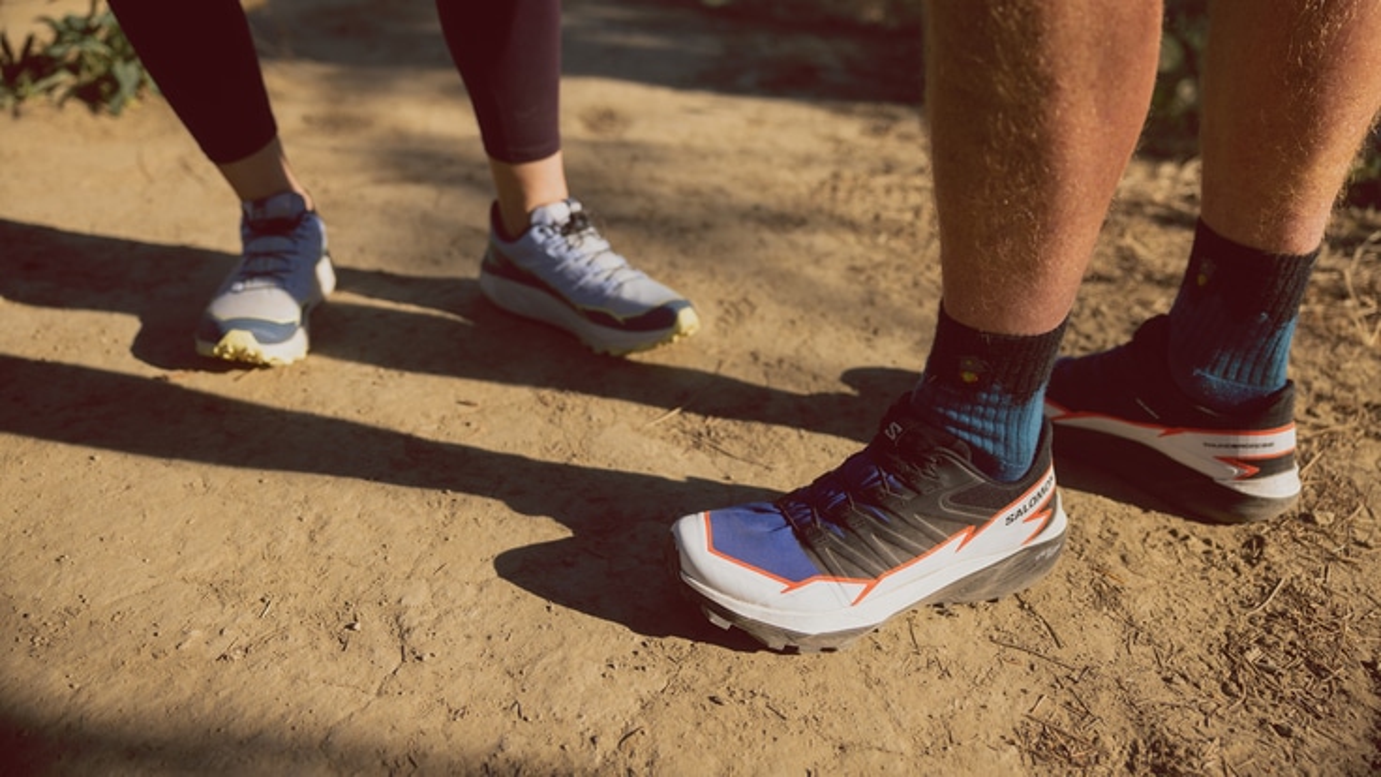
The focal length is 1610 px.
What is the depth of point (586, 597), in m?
1.23
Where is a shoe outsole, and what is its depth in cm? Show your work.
Location: (837, 640)
Endpoints: (706, 618), (1051, 569)
Apparent span = sqrt((1051 - 706)^2 + (618 - 569)^2) = 348 px
Actual span ≈ 26.6 cm
Distance from the camera = focal length * actual span / apparent span = 1610 * 26.6 / 348 = 123.1 cm
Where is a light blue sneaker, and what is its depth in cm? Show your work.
Location: (582, 284)
Endpoints: (490, 241), (689, 335)
Apparent span = sqrt((689 - 490)^2 + (335 - 241)^2) = 220 px
Actual span ≈ 21.2 cm
Distance from the camera = focal length * actual span / apparent span = 1610 * 21.2 / 220 = 155.1 cm
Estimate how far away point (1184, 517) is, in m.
1.34
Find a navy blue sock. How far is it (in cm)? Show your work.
Location: (1235, 319)
Endpoints: (1213, 408), (1252, 248)
Apparent span = sqrt((1252 - 1213)^2 + (408 - 248)^2) = 165 px
Actual span ≈ 13.0 cm
Distance from the camera = focal length * actual span / apparent span = 1610 * 13.0 / 165 = 126.8 cm
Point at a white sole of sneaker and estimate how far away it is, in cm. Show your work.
Location: (578, 325)
Endpoints: (481, 289), (695, 333)
Apparent span = sqrt((695 - 481)^2 + (333 - 289)^2) = 218 px
Actual span ≈ 21.2 cm
Distance from the camera = focal length * actual span / apparent span = 1610 * 21.2 / 218 = 156.6 cm
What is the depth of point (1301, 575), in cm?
127.5
